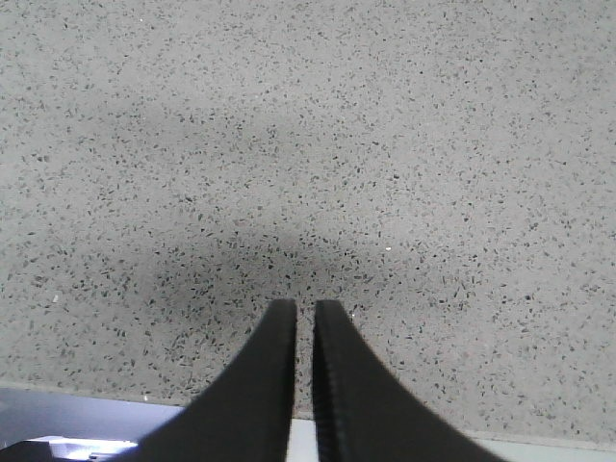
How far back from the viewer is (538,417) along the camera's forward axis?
232 mm

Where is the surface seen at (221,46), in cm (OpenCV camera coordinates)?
(-5.2, -10.8, 29.8)

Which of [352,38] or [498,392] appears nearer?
[498,392]

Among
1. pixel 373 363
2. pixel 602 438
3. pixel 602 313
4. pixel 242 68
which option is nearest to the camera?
pixel 373 363

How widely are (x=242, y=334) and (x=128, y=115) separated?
0.14 metres

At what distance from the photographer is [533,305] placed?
0.25 metres

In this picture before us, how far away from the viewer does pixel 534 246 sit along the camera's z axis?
263mm

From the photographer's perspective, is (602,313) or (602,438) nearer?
(602,438)

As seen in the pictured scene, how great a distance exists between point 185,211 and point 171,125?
0.06 meters

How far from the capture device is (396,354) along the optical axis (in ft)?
0.78

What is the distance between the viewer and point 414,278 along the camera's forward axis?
252 mm

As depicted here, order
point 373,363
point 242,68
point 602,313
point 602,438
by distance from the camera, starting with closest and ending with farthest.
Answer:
point 373,363 → point 602,438 → point 602,313 → point 242,68

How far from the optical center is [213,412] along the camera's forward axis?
0.223 feet

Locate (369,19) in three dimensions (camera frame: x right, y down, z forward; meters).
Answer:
(0.042, -0.130, 0.311)

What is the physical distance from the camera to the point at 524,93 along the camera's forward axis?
0.976 ft

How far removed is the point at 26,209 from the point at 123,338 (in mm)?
90

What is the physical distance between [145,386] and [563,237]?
0.23m

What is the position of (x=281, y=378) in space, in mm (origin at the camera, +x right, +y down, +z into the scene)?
(-4, 26, 79)

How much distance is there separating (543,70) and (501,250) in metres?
0.13

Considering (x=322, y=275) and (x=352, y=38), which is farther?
(x=352, y=38)

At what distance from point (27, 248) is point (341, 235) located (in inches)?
6.46

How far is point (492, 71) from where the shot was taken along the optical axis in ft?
0.99

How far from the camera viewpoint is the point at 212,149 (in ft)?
0.90
